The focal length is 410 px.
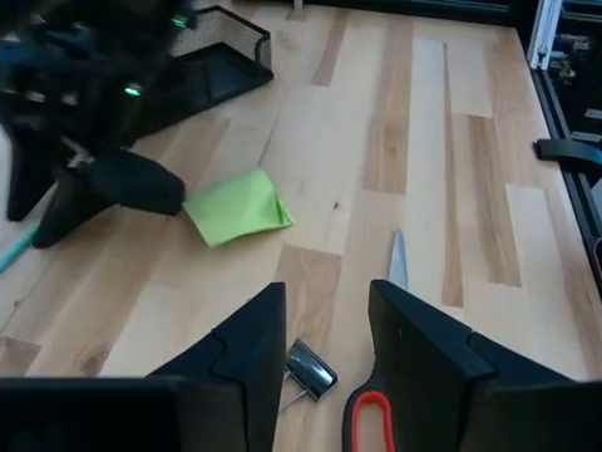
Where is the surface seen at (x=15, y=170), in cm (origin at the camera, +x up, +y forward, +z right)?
(4.2, 29.8, -21.4)

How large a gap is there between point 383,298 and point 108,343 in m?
0.225

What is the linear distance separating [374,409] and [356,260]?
108 mm

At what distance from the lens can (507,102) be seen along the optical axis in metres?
0.456

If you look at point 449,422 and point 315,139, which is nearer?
point 449,422

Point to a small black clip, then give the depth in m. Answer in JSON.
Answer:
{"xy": [310, 372], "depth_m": 0.242}

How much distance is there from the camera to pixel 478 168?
382 millimetres

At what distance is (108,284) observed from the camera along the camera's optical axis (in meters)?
0.285

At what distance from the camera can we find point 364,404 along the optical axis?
23.8 cm

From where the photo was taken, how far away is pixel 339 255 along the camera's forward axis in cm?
31.0

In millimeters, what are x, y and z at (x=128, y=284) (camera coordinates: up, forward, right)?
(-42, 286, -123)

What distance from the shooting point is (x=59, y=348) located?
0.254 m

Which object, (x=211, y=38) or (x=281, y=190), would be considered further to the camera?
(x=211, y=38)

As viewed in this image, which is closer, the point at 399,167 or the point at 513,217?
the point at 513,217

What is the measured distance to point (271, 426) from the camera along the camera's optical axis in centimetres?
8.2

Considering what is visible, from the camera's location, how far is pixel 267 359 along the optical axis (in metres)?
0.074

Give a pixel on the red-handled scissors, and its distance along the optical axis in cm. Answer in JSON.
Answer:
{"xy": [373, 408], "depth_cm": 23.8}

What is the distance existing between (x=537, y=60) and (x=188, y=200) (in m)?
0.465

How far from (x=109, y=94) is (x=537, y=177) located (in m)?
0.363
